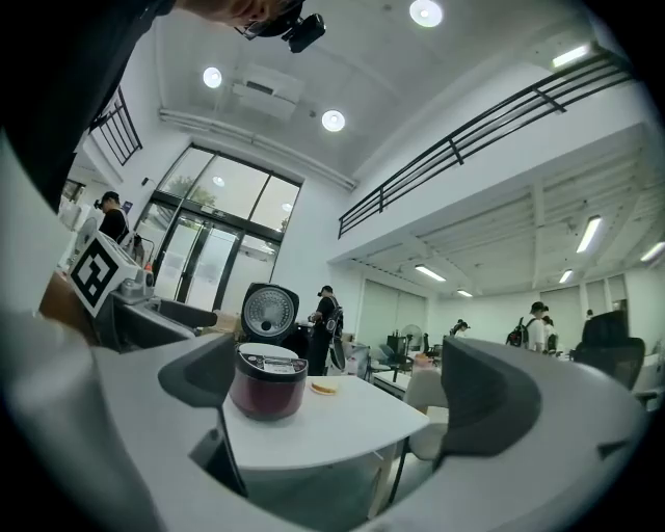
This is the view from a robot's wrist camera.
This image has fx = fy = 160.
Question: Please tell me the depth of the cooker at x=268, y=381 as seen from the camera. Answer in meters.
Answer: The estimated depth of the cooker at x=268, y=381 from the camera is 0.33m.

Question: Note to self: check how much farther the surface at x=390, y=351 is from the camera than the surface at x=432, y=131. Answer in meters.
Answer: The distance from the camera to the surface at x=390, y=351 minus the distance to the surface at x=432, y=131 comes out to 1.37m.

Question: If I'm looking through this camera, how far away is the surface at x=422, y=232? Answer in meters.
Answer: The range from the camera to the surface at x=422, y=232 is 2.34m.

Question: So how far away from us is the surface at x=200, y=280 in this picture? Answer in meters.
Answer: In this image, the depth of the surface at x=200, y=280 is roughly 2.65m.

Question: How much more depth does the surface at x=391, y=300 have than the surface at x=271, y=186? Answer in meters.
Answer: The depth gap between the surface at x=271, y=186 and the farther surface at x=391, y=300 is 0.93m.

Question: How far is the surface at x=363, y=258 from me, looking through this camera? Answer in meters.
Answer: The z-distance from the camera to the surface at x=363, y=258 is 3.91m.

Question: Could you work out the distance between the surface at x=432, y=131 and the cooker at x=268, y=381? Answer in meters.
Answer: The direct distance between the surface at x=432, y=131 and the cooker at x=268, y=381 works out to 3.79m.

